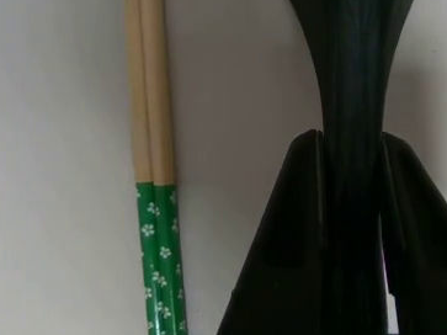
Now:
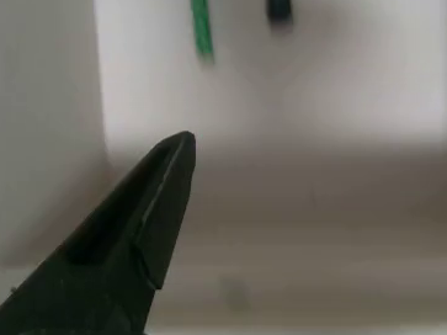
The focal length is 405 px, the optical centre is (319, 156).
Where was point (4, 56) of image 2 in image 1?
out of view
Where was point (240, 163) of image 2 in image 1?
out of view
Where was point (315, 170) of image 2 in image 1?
out of view
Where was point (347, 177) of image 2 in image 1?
out of view
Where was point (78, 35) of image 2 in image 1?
out of view
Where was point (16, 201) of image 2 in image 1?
out of view
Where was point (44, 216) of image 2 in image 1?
out of view
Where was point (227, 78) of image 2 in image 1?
out of view
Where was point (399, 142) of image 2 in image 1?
out of view
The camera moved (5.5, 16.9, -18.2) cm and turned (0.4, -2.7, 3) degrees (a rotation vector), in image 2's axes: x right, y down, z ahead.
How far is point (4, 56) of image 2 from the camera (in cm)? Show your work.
Same point in image 1: out of view, so can't triangulate
Estimated depth ≈ 24.9 cm
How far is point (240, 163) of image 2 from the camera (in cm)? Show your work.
Same point in image 1: out of view, so can't triangulate
Estimated depth ≈ 35.5 cm
